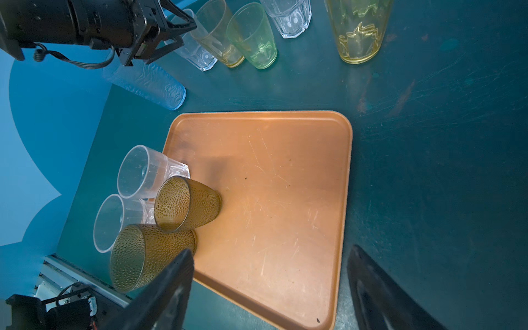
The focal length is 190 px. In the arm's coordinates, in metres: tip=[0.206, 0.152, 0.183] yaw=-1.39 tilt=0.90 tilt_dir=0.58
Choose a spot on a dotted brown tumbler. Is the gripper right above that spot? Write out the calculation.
Dotted brown tumbler: pixel (145, 249)
Going straight down, the gripper lands at: (321, 236)
Error right in the image ≈ -0.205 m
Error up in the image ≈ -0.014 m
Image right, in the arm's axes = (cos(yaw), sin(yaw)) = (cos(-1.39), sin(-1.39)) = (0.180, -0.984)
Image up, in the arm's axes = (-sin(yaw), cos(yaw)) = (0.984, 0.180)
Move = error right * image right + error up * image up = -0.205 * (0.180, -0.984) + (-0.014) * (0.984, 0.180) = (-0.051, 0.199) m
Target = tip + move = (0.206, 0.152) + (-0.051, 0.199) = (0.155, 0.351) m
Length of the move = sqrt((-0.051)^2 + 0.199^2) = 0.205 m
Lined up (within 0.02 m)? 0.205 >= 0.02, so no
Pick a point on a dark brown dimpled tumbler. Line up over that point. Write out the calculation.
Dark brown dimpled tumbler: pixel (178, 201)
Going straight down, the gripper lands at: (321, 236)
Error right in the image ≈ -0.200 m
Error up in the image ≈ 0.045 m
Image right, in the arm's axes = (cos(yaw), sin(yaw)) = (cos(-1.39), sin(-1.39)) = (0.180, -0.984)
Image up, in the arm's axes = (-sin(yaw), cos(yaw)) = (0.984, 0.180)
Move = error right * image right + error up * image up = -0.200 * (0.180, -0.984) + 0.045 * (0.984, 0.180) = (0.008, 0.205) m
Target = tip + move = (0.206, 0.152) + (0.008, 0.205) = (0.214, 0.357) m
Length of the move = sqrt(0.008^2 + 0.205^2) = 0.205 m
Already lined up (within 0.02 m)? 0.205 >= 0.02, so no
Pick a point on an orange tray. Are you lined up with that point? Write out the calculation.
Orange tray: pixel (274, 159)
Going straight down, the gripper lands at: (321, 236)
Error right in the image ≈ -0.063 m
Error up in the image ≈ 0.104 m
Image right, in the arm's axes = (cos(yaw), sin(yaw)) = (cos(-1.39), sin(-1.39)) = (0.180, -0.984)
Image up, in the arm's axes = (-sin(yaw), cos(yaw)) = (0.984, 0.180)
Move = error right * image right + error up * image up = -0.063 * (0.180, -0.984) + 0.104 * (0.984, 0.180) = (0.091, 0.081) m
Target = tip + move = (0.206, 0.152) + (0.091, 0.081) = (0.297, 0.233) m
Length of the move = sqrt(0.091^2 + 0.081^2) = 0.122 m
Lined up (within 0.02 m)? 0.122 >= 0.02, so no
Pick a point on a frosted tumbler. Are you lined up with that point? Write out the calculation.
Frosted tumbler: pixel (162, 167)
Going straight down, the gripper lands at: (321, 236)
Error right in the image ≈ -0.243 m
Error up in the image ≈ 0.098 m
Image right, in the arm's axes = (cos(yaw), sin(yaw)) = (cos(-1.39), sin(-1.39)) = (0.180, -0.984)
Image up, in the arm's axes = (-sin(yaw), cos(yaw)) = (0.984, 0.180)
Move = error right * image right + error up * image up = -0.243 * (0.180, -0.984) + 0.098 * (0.984, 0.180) = (0.053, 0.257) m
Target = tip + move = (0.206, 0.152) + (0.053, 0.257) = (0.259, 0.409) m
Length of the move = sqrt(0.053^2 + 0.257^2) = 0.262 m
Lined up (within 0.02 m)? 0.262 >= 0.02, so no
